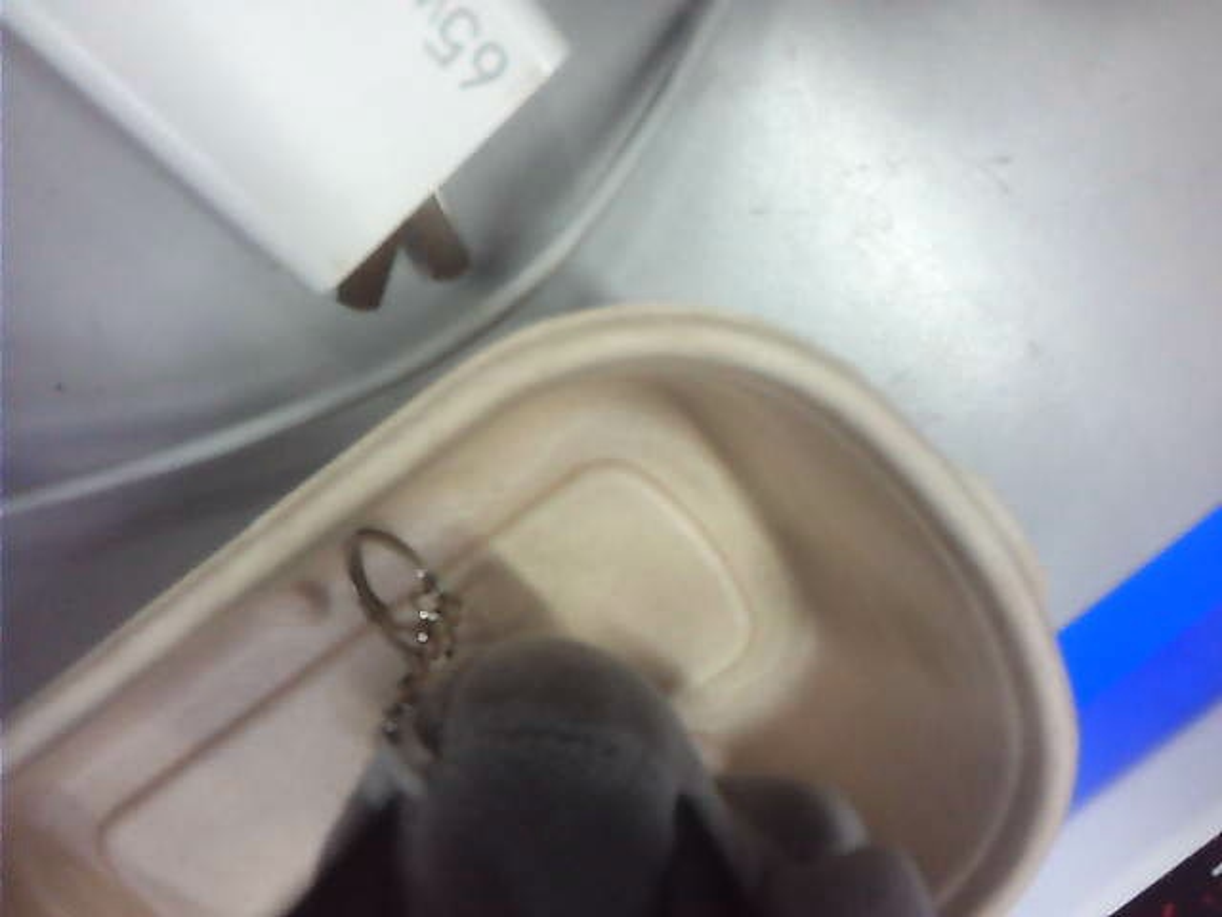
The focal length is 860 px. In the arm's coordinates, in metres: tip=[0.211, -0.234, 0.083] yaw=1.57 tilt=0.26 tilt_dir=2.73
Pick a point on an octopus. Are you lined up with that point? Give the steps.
Octopus: pixel (573, 784)
Going straight down, the gripper lands at: (542, 808)
Offset right in the image ≈ 0.003 m
Offset up in the image ≈ 0.007 m
Image right, in the arm's axes = (cos(yaw), sin(yaw)) = (cos(1.57), sin(1.57)) = (0.001, 1.000)
Image up, in the arm's axes = (-sin(yaw), cos(yaw)) = (-1.000, 0.001)
Move = offset right × image right + offset up × image up = 0.003 × (0.001, 1.000) + 0.007 × (-1.000, 0.001) = (-0.007, 0.003) m
Target = tip + move = (0.211, -0.234) + (-0.007, 0.003) = (0.204, -0.231) m
Distance to move = √((-0.007)² + 0.003²) = 0.008 m
Lined up (within 0.02 m)? 0.008 < 0.02, so yes
